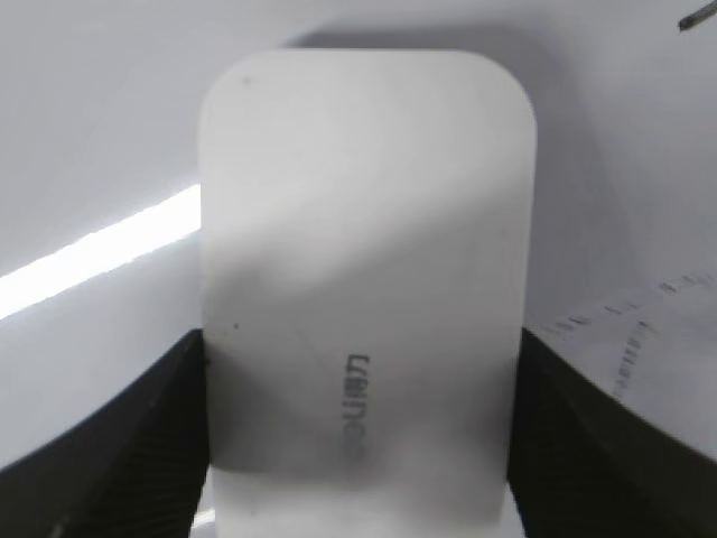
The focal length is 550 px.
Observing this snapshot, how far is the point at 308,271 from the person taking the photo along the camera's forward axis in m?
0.104

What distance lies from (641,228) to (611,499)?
9.5 centimetres

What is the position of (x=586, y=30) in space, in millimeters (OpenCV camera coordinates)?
(55, -53, 136)

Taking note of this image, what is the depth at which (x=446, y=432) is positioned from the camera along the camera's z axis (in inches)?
4.23

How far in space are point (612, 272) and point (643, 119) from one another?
4.0cm

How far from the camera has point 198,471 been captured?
10.4cm

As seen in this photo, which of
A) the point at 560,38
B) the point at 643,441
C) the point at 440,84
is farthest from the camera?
the point at 560,38

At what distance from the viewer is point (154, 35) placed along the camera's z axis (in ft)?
0.450

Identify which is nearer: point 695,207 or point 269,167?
point 269,167

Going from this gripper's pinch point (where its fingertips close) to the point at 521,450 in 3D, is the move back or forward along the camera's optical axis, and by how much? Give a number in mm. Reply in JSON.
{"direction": "back", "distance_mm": 20}

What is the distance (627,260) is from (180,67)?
0.412ft

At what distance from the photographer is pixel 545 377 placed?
9.3 centimetres

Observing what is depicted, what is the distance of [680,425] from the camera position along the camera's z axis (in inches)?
6.17

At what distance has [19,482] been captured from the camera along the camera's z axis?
68 millimetres

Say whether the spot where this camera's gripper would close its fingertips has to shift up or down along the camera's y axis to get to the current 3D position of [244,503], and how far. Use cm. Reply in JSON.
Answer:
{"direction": "down", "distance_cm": 2.6}

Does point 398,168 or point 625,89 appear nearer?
point 398,168

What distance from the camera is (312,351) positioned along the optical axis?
105mm

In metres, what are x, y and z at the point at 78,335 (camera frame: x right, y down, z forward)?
(-0.080, 0.025, 0.158)

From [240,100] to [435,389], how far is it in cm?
6.5

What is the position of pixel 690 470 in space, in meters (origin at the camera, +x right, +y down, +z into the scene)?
(0.040, 0.027, 0.068)

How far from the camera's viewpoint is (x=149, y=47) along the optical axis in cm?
13.8

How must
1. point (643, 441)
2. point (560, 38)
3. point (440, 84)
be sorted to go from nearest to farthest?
1. point (643, 441)
2. point (440, 84)
3. point (560, 38)

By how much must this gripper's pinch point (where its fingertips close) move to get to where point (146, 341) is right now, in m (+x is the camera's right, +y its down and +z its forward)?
(-0.060, 0.001, 0.037)

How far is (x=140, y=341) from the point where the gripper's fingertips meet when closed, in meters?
0.072

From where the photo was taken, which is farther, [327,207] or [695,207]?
[695,207]

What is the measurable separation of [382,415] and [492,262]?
36 mm

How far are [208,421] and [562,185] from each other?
0.338 ft
